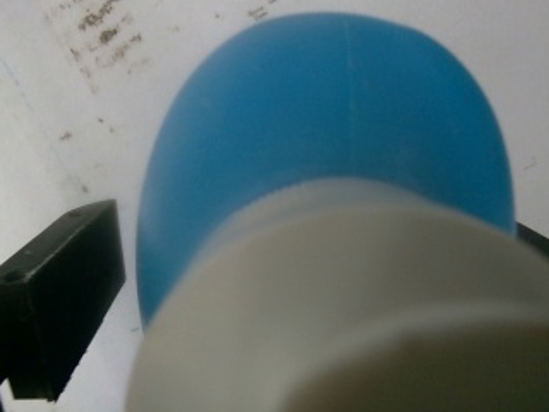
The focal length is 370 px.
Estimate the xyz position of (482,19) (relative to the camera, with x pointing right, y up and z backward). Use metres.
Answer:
(0.101, 0.091, -0.190)

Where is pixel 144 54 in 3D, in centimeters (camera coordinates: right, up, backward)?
(-6.9, 8.0, -19.1)

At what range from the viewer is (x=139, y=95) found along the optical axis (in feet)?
0.64

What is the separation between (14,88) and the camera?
194mm

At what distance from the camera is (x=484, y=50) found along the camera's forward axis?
19.3cm

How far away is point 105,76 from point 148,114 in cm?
3.0

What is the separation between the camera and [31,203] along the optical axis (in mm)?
210

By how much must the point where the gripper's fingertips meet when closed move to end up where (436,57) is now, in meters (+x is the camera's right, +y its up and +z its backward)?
(0.081, 0.081, -0.078)

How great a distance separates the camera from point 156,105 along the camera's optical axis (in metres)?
0.20

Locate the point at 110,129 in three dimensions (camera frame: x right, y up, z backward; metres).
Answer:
(-0.091, 0.043, -0.200)

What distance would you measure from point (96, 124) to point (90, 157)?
1.9cm

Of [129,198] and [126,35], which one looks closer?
[126,35]

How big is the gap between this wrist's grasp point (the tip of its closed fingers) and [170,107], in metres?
0.12

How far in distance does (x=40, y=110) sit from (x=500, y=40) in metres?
0.24

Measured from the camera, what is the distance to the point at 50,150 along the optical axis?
7.98 inches

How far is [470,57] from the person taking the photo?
0.636 feet

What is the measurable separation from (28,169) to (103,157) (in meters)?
0.05

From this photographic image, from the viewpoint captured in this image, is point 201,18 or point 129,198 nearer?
point 201,18

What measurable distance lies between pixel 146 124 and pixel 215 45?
56mm

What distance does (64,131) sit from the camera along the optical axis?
200mm

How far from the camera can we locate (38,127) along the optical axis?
7.86 inches

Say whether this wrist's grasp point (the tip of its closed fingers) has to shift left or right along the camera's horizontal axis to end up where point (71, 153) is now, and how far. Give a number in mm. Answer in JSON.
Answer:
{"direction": "left", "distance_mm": 116}

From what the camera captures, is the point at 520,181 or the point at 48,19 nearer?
the point at 48,19

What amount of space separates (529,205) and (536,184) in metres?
0.01

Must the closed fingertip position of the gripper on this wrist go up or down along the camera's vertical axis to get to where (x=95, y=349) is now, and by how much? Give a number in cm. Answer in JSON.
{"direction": "down", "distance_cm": 8.6}
